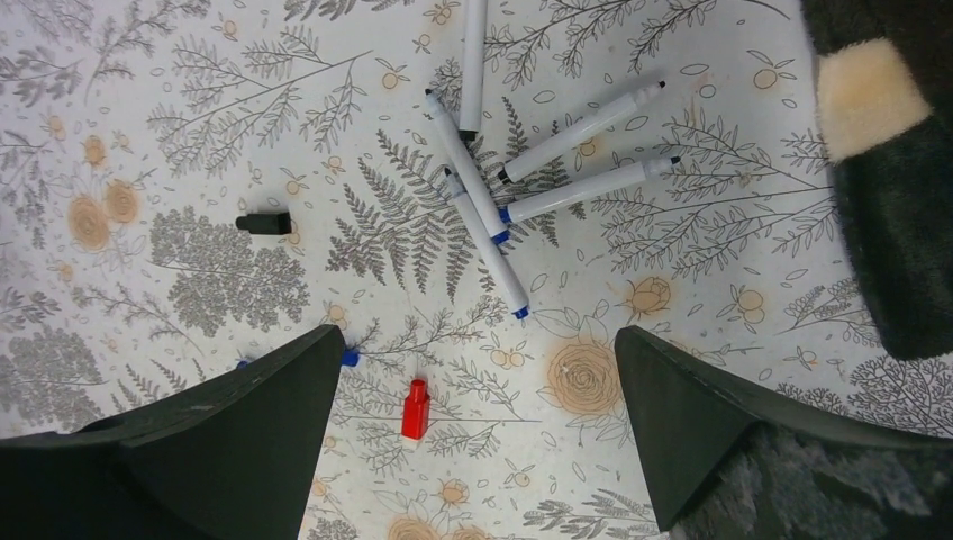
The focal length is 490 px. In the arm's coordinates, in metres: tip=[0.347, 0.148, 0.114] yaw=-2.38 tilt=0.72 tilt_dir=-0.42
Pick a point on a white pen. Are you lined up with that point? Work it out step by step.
White pen: at (620, 109)
Where the gripper would land if it went straight down: (548, 266)
Gap right in the image ≈ 0.032 m
Gap up in the image ≈ 0.076 m
Image right, in the arm's axes = (cos(yaw), sin(yaw)) = (cos(-2.38), sin(-2.38)) = (-0.724, -0.690)
Image up, in the arm's axes = (-sin(yaw), cos(yaw)) = (0.690, -0.724)
Move = gap right × image right + gap up × image up = 0.032 × (-0.724, -0.690) + 0.076 × (0.690, -0.724) = (0.029, -0.077) m
Goal = tip + move = (0.347, 0.148) + (0.029, -0.077) = (0.376, 0.071) m
Length of the move = √(0.029² + (-0.077)²) = 0.082 m
Lined up (within 0.02 m)? 0.082 ≥ 0.02, so no
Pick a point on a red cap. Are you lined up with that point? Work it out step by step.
Red cap: at (418, 398)
Where the gripper would land if it went straight down: (548, 266)
Gap right in the image ≈ -0.073 m
Gap up in the image ≈ -0.081 m
Image right, in the arm's axes = (cos(yaw), sin(yaw)) = (cos(-2.38), sin(-2.38)) = (-0.724, -0.690)
Image up, in the arm's axes = (-sin(yaw), cos(yaw)) = (0.690, -0.724)
Move = gap right × image right + gap up × image up = -0.073 × (-0.724, -0.690) + (-0.081) × (0.690, -0.724) = (-0.003, 0.109) m
Goal = tip + move = (0.347, 0.148) + (-0.003, 0.109) = (0.344, 0.257) m
Length of the move = √((-0.003)² + 0.109²) = 0.109 m
Lined up (within 0.02 m)? 0.109 ≥ 0.02, so no
